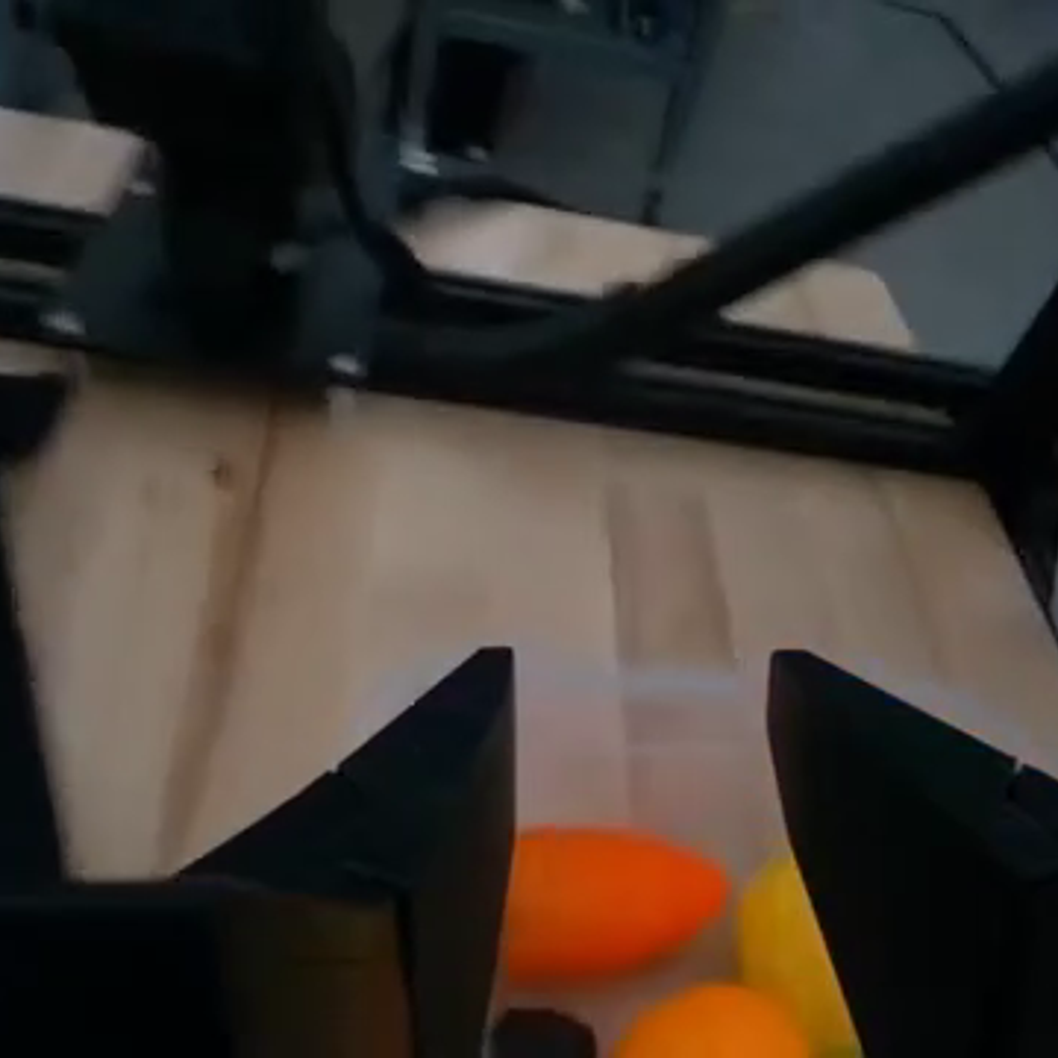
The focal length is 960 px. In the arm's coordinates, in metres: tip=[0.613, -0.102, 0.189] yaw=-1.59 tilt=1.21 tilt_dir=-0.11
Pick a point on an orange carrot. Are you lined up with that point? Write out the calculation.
Orange carrot: pixel (606, 894)
Going straight down, the gripper lands: below the picture
Error right in the picture ≈ 0.033 m
Error up in the picture ≈ 0.051 m
Picture right, in the arm's axes = (cos(yaw), sin(yaw)) = (cos(-1.59), sin(-1.59)) = (-0.019, -1.000)
Picture up, in the arm's axes = (-sin(yaw), cos(yaw)) = (1.000, -0.019)
Move = error right * picture right + error up * picture up = 0.033 * (-0.019, -1.000) + 0.051 * (1.000, -0.019) = (0.050, -0.034) m
Target = tip + move = (0.613, -0.102) + (0.050, -0.034) = (0.663, -0.136) m
Length of the move = sqrt(0.050^2 + (-0.034)^2) = 0.060 m
Lined up (within 0.02 m)? 0.060 >= 0.02, so no
